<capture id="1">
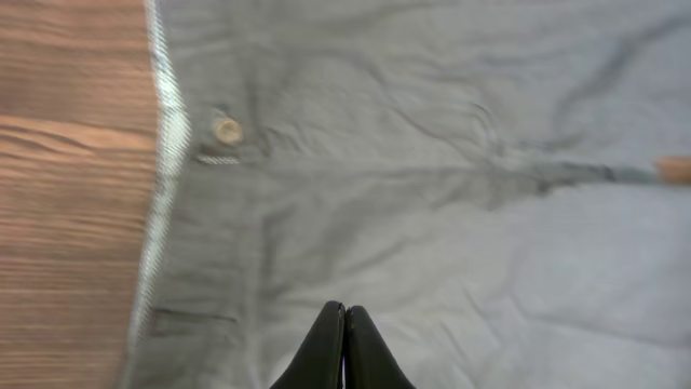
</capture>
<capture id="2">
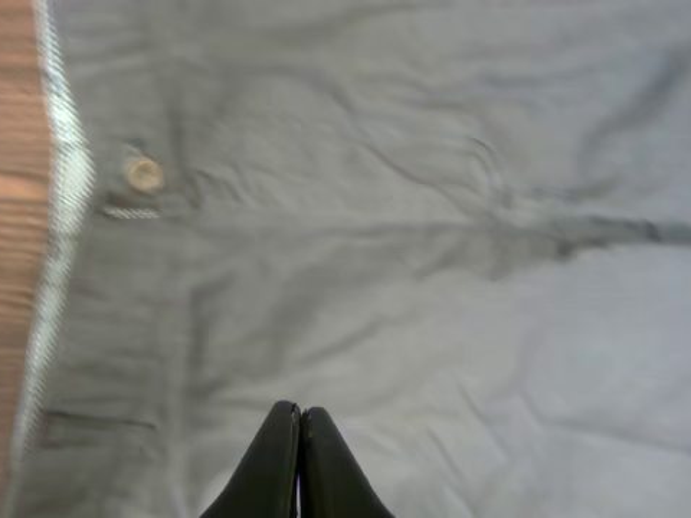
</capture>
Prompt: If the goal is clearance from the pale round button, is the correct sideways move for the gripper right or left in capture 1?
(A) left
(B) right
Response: (B)

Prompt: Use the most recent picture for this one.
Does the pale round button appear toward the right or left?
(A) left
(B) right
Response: (A)

